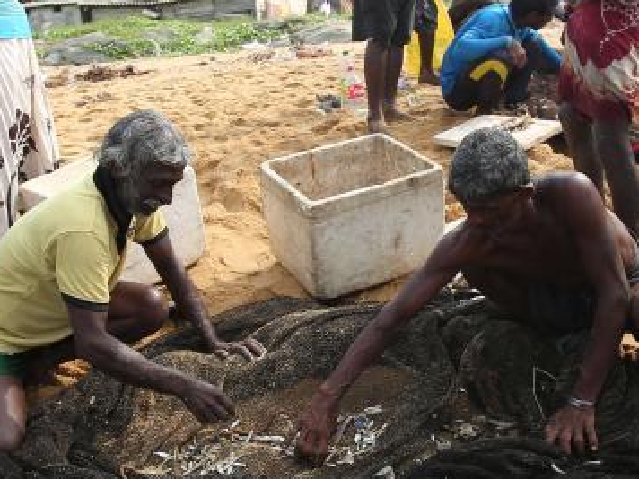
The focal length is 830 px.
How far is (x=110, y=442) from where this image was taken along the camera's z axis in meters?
2.85

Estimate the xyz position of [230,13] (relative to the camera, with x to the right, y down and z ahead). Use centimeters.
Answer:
(-284, -709, 2568)

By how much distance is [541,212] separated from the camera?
2.62 metres

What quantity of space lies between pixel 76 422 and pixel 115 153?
97cm

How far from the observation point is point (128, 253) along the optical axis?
3.77 metres

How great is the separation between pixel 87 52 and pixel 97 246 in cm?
1430

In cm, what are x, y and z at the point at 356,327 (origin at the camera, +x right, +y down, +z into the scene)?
(13, 33, 318)

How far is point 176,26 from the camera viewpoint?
19946 millimetres

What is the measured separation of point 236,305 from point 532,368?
1446mm

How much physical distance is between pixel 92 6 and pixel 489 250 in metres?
23.1

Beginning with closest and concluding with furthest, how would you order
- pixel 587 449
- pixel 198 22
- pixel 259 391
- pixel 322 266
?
pixel 587 449 → pixel 259 391 → pixel 322 266 → pixel 198 22

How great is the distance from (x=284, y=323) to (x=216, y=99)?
5286mm

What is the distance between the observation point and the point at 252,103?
25.2 ft

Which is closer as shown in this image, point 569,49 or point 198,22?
point 569,49

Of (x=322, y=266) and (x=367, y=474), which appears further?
(x=322, y=266)

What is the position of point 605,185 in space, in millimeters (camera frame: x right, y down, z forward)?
(1568, -300, 4747)

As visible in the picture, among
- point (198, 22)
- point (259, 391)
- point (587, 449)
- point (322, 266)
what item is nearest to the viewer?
point (587, 449)

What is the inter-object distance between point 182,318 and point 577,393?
62.7 inches

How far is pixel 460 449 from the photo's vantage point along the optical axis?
250cm

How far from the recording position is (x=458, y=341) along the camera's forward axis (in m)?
3.06

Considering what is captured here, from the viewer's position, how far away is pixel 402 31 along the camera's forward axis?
19.5 feet

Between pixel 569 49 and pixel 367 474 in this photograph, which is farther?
pixel 569 49

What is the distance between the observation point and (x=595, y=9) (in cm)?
350
